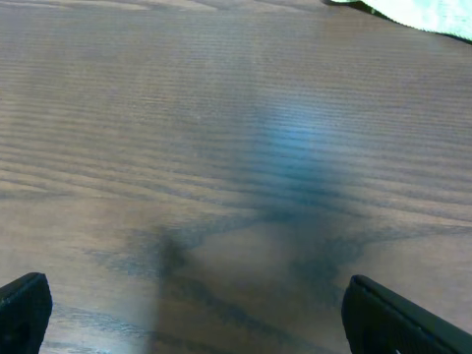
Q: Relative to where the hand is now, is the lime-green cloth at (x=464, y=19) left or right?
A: right
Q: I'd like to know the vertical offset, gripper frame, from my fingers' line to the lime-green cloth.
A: 0.074m up
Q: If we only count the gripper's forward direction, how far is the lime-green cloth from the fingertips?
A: 0.203m
